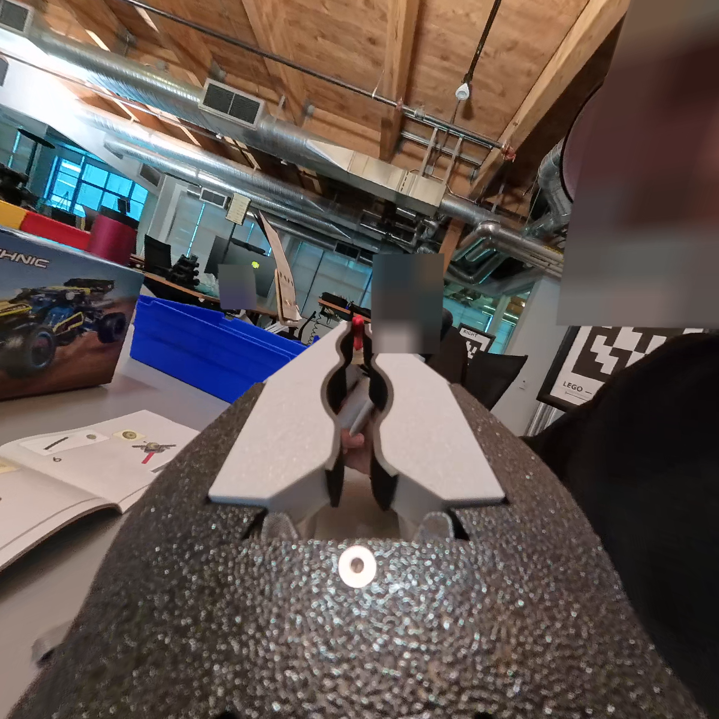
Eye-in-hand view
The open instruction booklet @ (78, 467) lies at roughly twenty-two centimetres from the camera.
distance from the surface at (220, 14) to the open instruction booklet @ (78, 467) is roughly four hundred sixty-one centimetres
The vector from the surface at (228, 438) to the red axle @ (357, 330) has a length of seven centimetres.
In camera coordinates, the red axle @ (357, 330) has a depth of thirteen centimetres.
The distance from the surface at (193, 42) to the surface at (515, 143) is three hundred sixty centimetres.
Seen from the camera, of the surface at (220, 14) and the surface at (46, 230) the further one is the surface at (220, 14).
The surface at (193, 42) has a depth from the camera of three hundred twenty-eight centimetres.
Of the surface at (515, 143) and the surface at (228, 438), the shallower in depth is the surface at (228, 438).
